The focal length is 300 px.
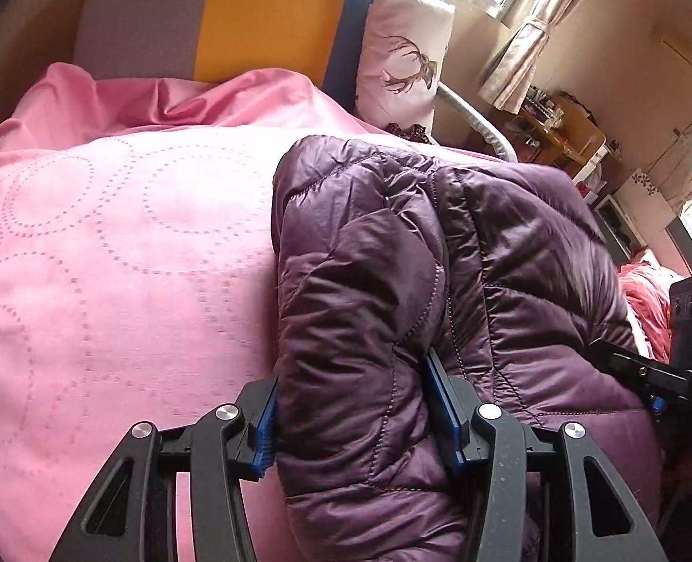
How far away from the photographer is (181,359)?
146mm

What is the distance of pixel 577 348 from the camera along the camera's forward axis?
0.404 ft

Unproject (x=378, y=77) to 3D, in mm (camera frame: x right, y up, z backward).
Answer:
(85, 573, -705)

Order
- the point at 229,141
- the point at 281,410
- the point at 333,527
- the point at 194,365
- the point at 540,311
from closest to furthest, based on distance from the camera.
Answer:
the point at 333,527
the point at 281,410
the point at 540,311
the point at 194,365
the point at 229,141

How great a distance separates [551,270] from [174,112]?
0.738m

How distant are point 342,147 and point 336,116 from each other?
61.3 centimetres

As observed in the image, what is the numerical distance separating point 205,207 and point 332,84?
0.745 metres

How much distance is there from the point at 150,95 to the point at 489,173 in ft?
2.486

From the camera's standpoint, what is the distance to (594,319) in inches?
5.14

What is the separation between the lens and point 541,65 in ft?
3.897

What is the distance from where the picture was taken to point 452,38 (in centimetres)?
98.0

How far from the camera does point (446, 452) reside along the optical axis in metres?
0.077

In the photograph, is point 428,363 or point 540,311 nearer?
point 428,363

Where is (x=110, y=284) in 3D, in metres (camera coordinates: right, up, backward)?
(-0.152, -0.001, -0.151)

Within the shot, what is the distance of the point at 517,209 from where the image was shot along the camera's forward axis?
13.5 cm

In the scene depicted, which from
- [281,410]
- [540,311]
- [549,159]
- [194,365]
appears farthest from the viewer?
[549,159]

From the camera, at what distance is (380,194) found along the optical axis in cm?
13.1

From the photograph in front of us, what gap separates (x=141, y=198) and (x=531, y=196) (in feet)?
0.899

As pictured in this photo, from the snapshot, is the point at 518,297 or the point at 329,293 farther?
the point at 518,297

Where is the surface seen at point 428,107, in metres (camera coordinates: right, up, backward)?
(0.259, 0.558, -0.823)

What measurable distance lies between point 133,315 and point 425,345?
16.3cm

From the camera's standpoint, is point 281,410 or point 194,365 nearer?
point 281,410

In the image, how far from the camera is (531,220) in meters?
0.135
